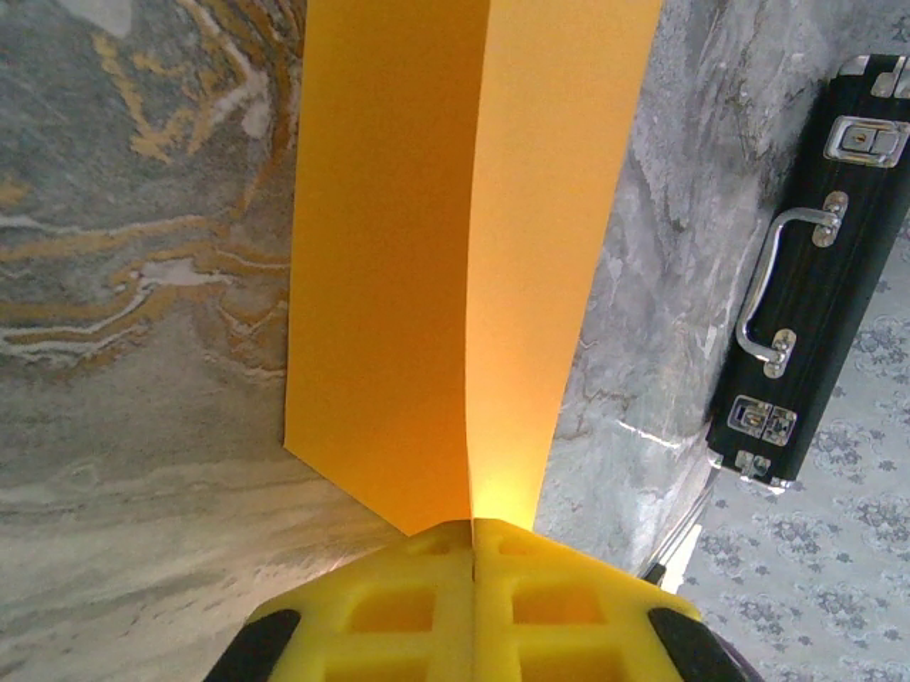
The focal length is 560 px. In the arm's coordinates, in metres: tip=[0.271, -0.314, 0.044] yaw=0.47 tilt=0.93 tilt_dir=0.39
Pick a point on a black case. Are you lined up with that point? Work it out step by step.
Black case: pixel (845, 206)
Going straight down, the gripper lands at: (346, 475)
Error right in the picture ≈ 0.379 m
Error up in the picture ≈ -0.025 m (measured parallel to the ground, though from here the point appears above the landing spot)
Picture right, in the arm's axes = (cos(yaw), sin(yaw)) = (cos(0.47), sin(0.47)) = (0.892, 0.453)
Picture up, in the arm's axes = (-sin(yaw), cos(yaw)) = (-0.453, 0.892)
Move = error right · picture right + error up · picture up = 0.379 · (0.892, 0.453) + (-0.025) · (-0.453, 0.892) = (0.349, 0.149) m
Goal = tip + move = (0.271, -0.314) + (0.349, 0.149) = (0.620, -0.165) m
Length of the move = √(0.349² + 0.149²) = 0.379 m
Lined up (within 0.02 m)? 0.379 ≥ 0.02, so no
